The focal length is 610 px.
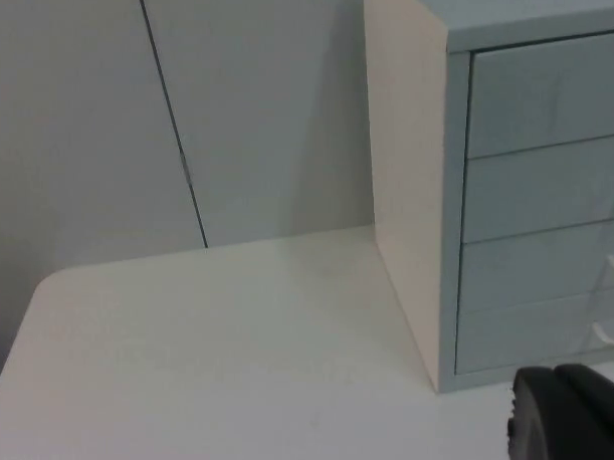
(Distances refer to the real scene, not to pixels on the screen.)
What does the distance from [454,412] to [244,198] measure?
37.1cm

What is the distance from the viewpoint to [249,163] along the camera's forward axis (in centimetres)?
75.2

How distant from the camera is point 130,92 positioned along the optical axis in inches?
26.82

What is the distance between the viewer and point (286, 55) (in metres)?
0.68

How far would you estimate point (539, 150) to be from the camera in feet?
1.40

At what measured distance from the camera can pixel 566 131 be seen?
0.42 metres

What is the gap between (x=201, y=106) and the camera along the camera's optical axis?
0.70 metres

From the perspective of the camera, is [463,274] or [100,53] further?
[100,53]

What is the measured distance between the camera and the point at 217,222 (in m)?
0.80

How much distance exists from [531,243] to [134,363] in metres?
0.42

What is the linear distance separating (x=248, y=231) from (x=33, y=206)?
0.26 metres

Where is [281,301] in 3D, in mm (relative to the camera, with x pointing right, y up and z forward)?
(-29, -83, 711)

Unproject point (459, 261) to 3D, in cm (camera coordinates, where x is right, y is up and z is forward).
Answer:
(11.9, -2.5, 48.0)

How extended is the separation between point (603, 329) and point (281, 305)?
330 mm

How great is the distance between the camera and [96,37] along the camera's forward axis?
644 millimetres

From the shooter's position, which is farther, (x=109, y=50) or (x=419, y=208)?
(x=109, y=50)

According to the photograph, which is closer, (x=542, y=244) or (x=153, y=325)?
(x=542, y=244)
